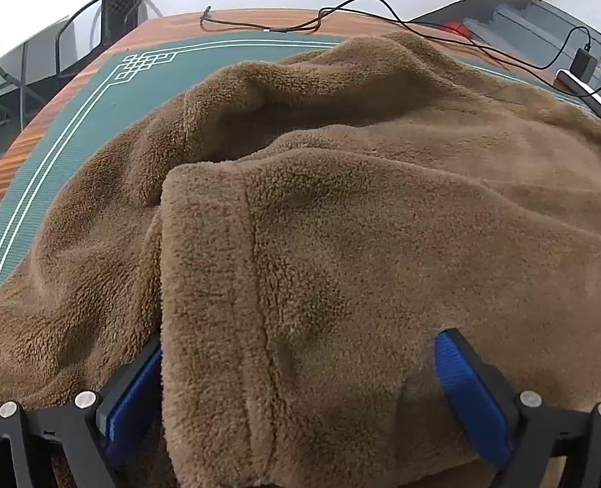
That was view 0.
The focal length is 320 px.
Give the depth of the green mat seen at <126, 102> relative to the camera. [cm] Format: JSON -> {"estimate_cm": 23.1}
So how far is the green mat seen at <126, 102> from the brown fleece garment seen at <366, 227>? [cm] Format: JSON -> {"estimate_cm": 24.4}
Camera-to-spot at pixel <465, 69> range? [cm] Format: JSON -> {"estimate_cm": 19.1}
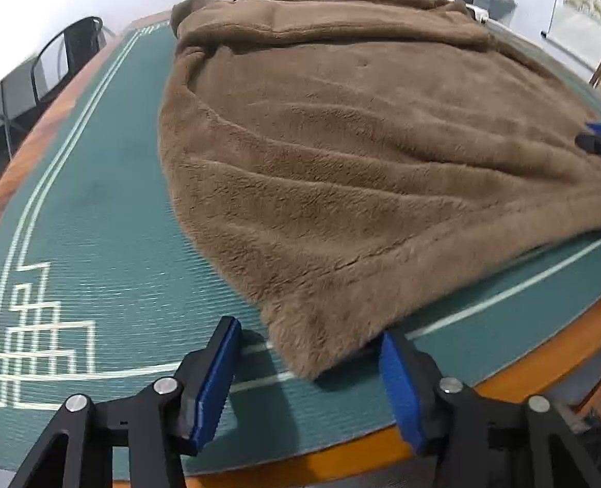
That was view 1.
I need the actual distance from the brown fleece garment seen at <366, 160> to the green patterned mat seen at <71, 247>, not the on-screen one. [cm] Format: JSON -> {"estimate_cm": 17.9}
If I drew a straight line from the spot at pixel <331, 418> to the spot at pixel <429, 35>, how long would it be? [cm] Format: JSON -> {"estimate_cm": 41.0}
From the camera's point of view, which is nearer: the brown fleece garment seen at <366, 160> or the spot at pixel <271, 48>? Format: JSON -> {"estimate": "brown fleece garment seen at <366, 160>"}
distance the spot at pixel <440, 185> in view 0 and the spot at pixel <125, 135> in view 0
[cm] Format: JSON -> {"estimate_cm": 14.9}
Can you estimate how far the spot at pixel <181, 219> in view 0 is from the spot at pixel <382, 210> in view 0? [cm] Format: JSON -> {"estimate_cm": 7.4}
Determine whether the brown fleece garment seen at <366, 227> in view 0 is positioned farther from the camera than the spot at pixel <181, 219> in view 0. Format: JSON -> {"estimate": true}
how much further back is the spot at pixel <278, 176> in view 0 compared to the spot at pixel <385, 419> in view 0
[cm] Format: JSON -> {"estimate_cm": 2.7}
